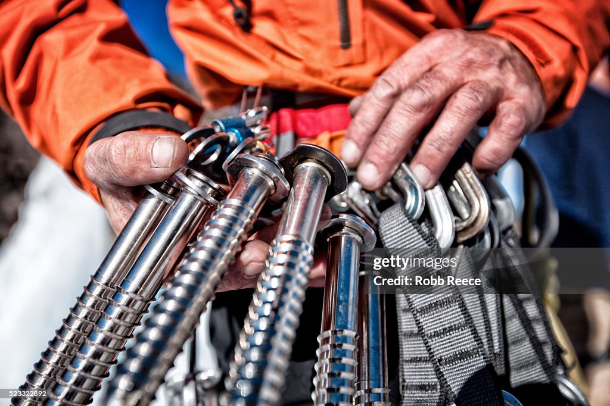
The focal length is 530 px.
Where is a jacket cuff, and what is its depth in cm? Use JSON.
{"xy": [118, 128], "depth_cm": 38.3}
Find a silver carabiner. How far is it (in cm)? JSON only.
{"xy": [473, 201], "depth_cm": 35.5}
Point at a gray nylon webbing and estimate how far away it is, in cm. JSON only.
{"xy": [435, 330], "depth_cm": 31.4}
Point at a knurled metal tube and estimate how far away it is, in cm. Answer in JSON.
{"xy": [133, 296], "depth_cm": 27.9}
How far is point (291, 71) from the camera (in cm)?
41.7
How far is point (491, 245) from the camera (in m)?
0.365
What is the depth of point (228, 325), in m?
0.453
